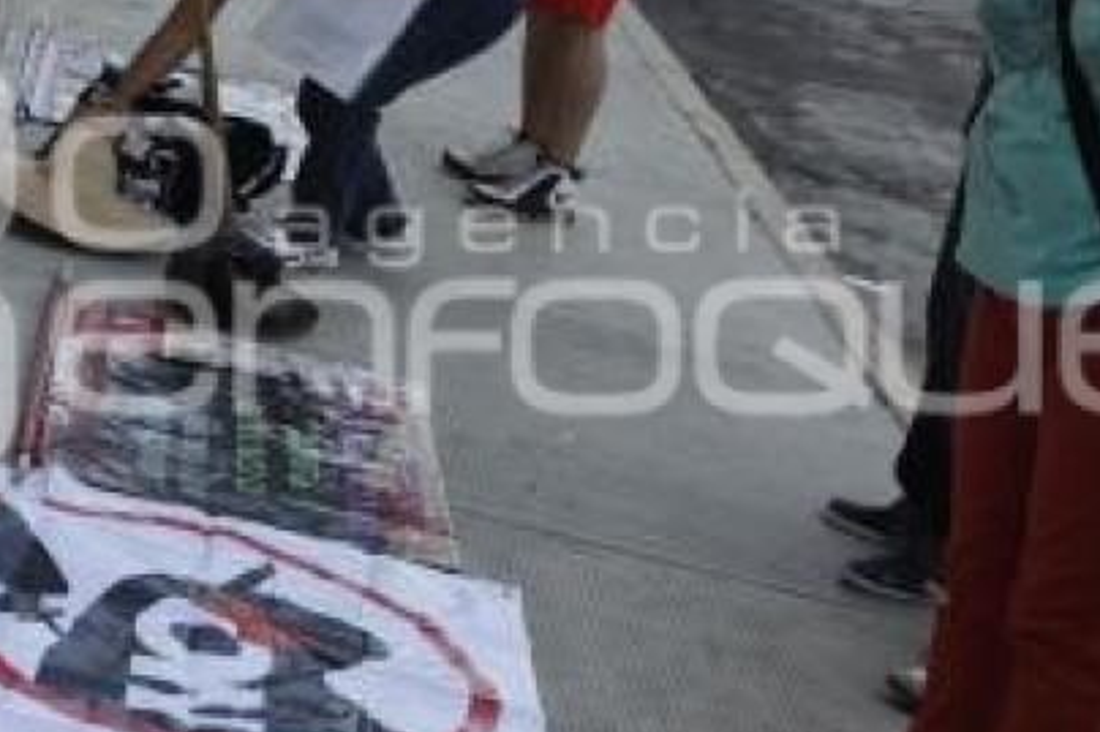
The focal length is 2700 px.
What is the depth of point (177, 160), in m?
5.762
